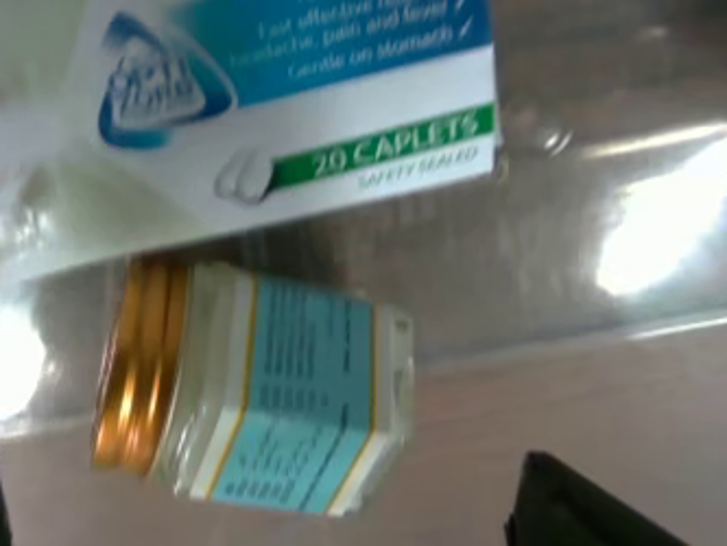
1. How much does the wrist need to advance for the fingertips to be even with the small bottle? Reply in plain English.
I'd say 22 millimeters.
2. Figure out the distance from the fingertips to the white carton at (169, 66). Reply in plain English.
57 millimeters, roughly.
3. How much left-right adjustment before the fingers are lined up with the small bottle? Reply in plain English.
It's 1 millimeter to the left.
